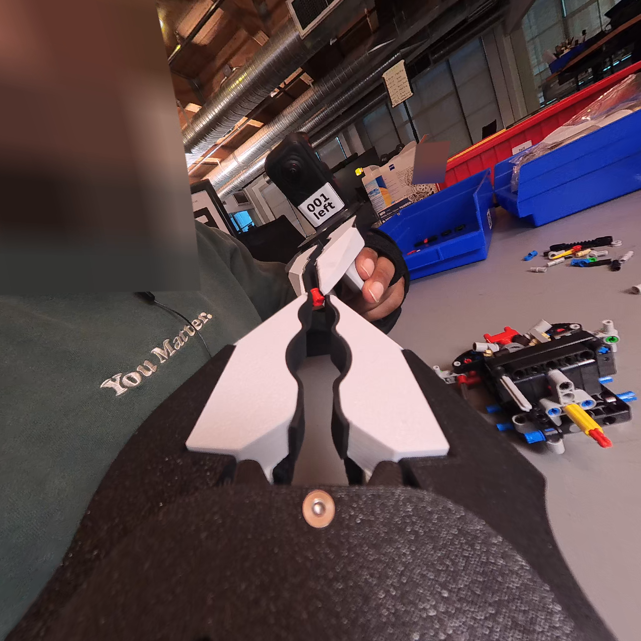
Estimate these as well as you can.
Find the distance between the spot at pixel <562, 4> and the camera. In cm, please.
448.9 cm.
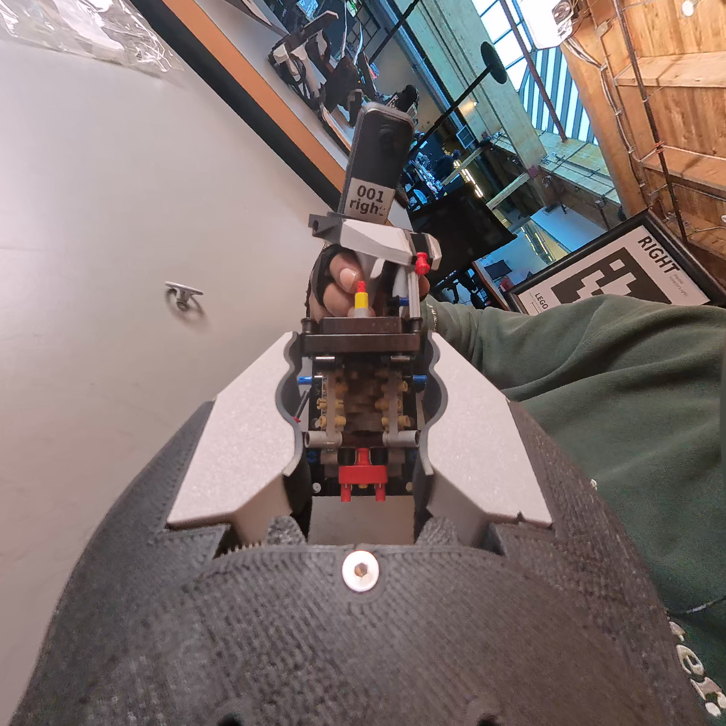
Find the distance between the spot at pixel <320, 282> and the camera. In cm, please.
21.9 cm.
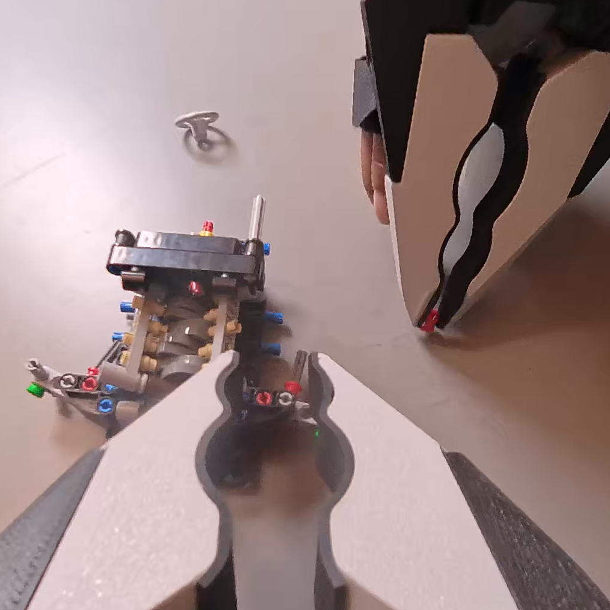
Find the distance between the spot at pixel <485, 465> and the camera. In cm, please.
18.8 cm.
